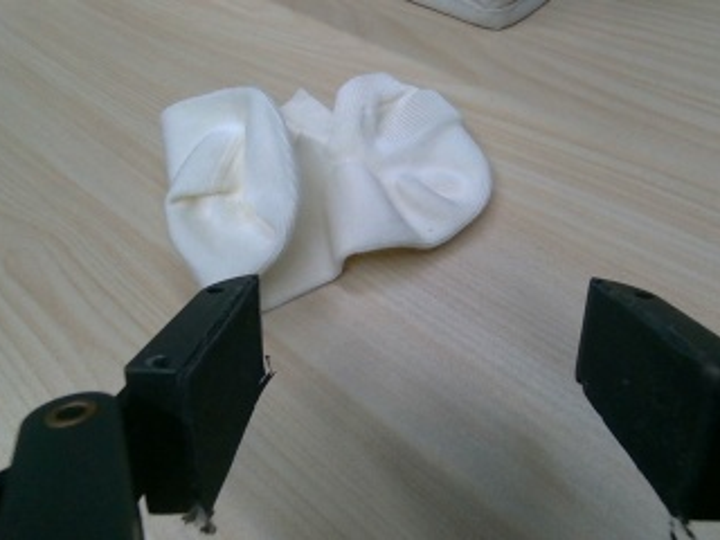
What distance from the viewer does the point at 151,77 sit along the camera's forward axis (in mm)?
230

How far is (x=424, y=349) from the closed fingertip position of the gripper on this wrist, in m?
0.032

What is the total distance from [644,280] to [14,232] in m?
0.219

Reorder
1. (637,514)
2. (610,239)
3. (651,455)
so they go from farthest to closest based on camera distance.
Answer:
(610,239) → (637,514) → (651,455)

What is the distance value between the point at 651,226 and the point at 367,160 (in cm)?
9.4

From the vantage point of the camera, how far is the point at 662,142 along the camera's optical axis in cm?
16.9

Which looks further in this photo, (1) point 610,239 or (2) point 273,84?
(2) point 273,84

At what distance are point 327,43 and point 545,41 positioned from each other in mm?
97

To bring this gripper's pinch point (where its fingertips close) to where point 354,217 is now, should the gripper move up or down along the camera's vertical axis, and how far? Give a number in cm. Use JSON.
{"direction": "up", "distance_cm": 2.3}

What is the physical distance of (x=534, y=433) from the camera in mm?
123

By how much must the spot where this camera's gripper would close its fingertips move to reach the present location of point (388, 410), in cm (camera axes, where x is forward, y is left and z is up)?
(1.9, 0.4, -3.1)

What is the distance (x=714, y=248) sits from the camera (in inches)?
5.66

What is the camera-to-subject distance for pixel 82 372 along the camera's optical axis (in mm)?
150

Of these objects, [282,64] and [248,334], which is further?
[282,64]

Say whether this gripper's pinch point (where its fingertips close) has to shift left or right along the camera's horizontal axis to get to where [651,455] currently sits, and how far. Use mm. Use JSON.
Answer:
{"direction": "right", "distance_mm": 33}

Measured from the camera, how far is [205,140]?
0.165 metres

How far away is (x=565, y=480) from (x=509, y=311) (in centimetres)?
4.7

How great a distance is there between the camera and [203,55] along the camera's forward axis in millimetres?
235

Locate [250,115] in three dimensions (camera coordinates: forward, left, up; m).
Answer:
(0.160, 0.035, 0.050)

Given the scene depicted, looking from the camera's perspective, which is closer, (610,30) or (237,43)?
(610,30)

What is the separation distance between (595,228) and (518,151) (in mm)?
40

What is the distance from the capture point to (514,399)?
128 millimetres

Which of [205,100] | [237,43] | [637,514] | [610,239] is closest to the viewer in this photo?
[637,514]

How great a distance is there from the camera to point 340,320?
0.148 metres

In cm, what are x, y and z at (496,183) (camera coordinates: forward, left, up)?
(16.9, -4.7, 3.0)

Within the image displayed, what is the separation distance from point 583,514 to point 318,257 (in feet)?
0.325

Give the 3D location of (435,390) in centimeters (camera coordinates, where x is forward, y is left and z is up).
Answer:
(13.2, -2.1, -3.3)
